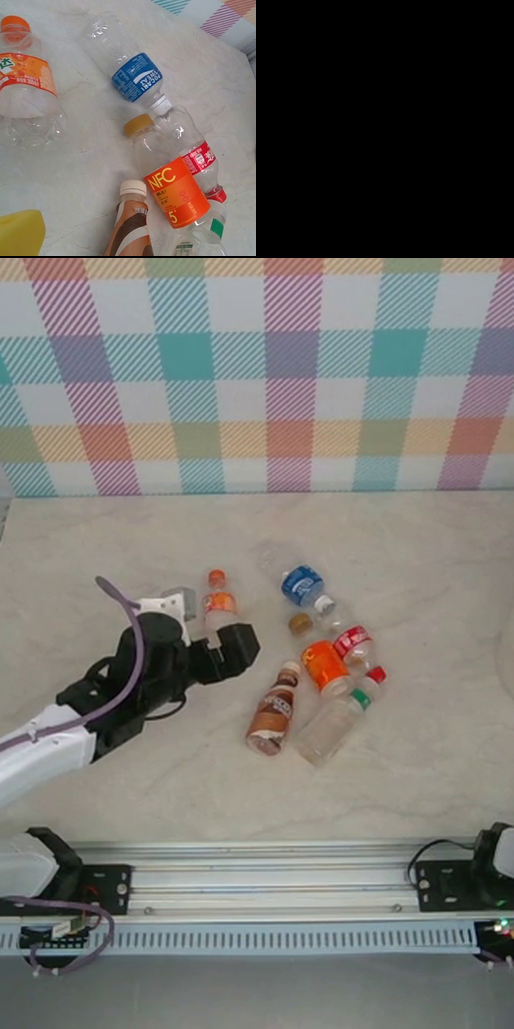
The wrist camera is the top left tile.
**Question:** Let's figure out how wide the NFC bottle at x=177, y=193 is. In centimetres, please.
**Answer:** 5.5 centimetres

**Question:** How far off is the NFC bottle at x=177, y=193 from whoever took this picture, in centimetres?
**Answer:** 26.7 centimetres

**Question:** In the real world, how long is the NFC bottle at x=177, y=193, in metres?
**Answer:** 0.148 metres

